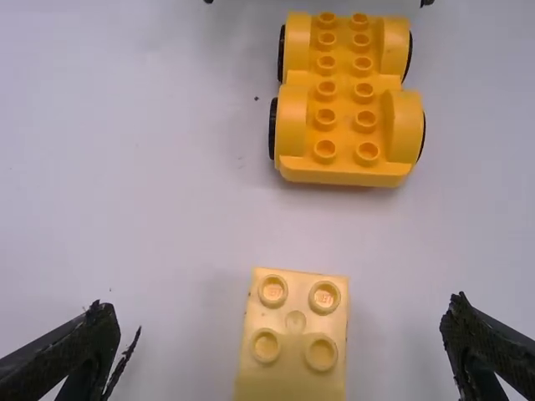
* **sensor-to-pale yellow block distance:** 4 inches
